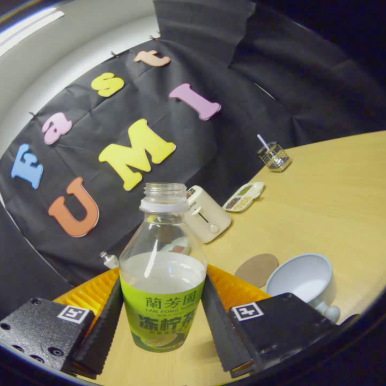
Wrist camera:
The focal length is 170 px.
Q1. quick q: the cream toaster at (207, 214) farther from cam than the round brown coaster at (257, 270)?
A: No
B: Yes
A1. B

Q2. Say which is nearer to the lens: the juice bottle at (162, 268) or the spot at pixel (71, 172).
A: the spot at pixel (71, 172)
B: the juice bottle at (162, 268)
A2. B

Q3. Which is nearer in depth, the spot at pixel (270, 273) or the spot at pixel (282, 180)?
A: the spot at pixel (282, 180)
B: the spot at pixel (270, 273)
A3. B

Q4. At what distance from the camera does the spot at pixel (217, 140) appear?
A: 238 millimeters
B: 128 millimeters
C: 831 millimeters
D: 445 millimeters
A4. C

Q5. How far away does the spot at pixel (50, 152) sit from the point where this was shot?
A: 755 millimeters
B: 445 millimeters
A5. A

Q6. Tell me how far into the scene the spot at pixel (65, 204) sits, measured from the camera.
A: 220 millimeters
B: 1404 millimeters
C: 757 millimeters
D: 408 millimeters
A6. C

Q7. What is the Euclidean distance between the cream toaster at (207, 214) and the round brown coaster at (257, 270)?
A: 268 millimeters
B: 565 millimeters
A7. A

